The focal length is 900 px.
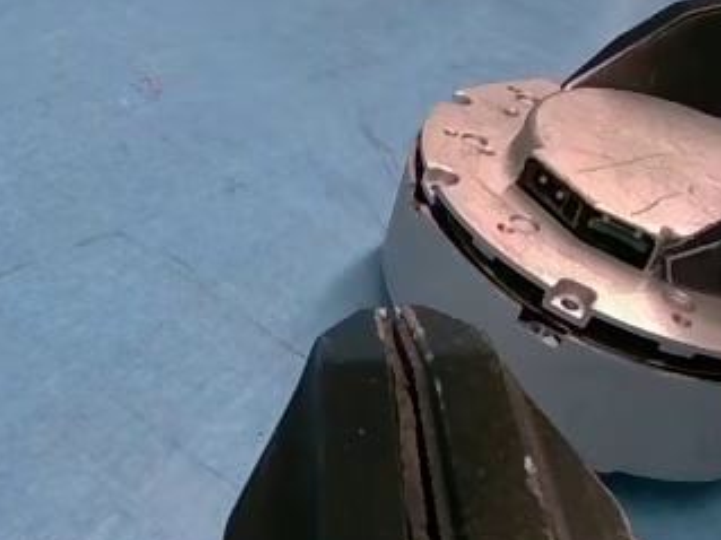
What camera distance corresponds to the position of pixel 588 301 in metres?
0.144

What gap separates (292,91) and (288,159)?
0.034 meters

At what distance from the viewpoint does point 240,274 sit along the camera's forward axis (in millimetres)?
181

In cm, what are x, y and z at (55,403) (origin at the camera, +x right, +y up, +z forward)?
(-5.0, -2.2, 14.6)

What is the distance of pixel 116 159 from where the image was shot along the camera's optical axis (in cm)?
20.0

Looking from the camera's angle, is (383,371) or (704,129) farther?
(704,129)

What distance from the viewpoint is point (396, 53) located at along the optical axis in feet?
0.908

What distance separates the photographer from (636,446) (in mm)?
152

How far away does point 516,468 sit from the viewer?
0.070 metres

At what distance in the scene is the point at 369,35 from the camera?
0.282 m

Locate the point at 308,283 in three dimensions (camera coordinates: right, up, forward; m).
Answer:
(-0.011, -0.003, 0.185)

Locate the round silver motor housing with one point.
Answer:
(611, 324)

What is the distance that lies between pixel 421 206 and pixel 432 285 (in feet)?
0.047

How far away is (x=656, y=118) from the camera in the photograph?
180mm

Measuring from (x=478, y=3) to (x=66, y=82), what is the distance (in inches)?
6.61

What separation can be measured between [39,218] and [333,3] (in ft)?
0.500

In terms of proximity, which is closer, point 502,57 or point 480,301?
point 480,301

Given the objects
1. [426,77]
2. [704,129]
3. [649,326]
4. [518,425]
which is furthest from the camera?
[426,77]
